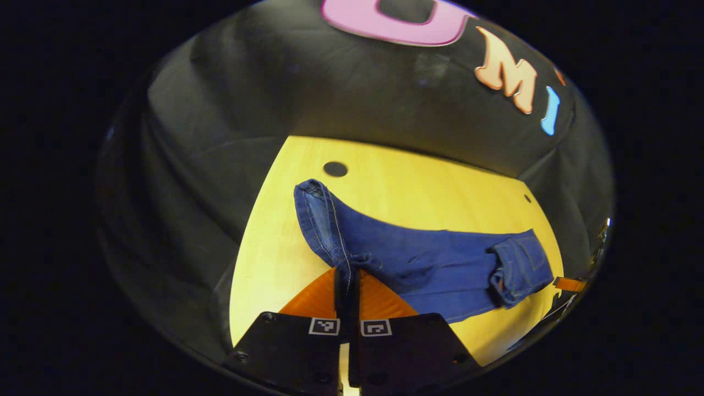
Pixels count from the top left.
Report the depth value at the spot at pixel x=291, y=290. approx. 17.5 cm
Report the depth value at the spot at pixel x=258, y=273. approx. 18.0 cm
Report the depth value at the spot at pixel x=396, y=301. approx. 8.6 cm
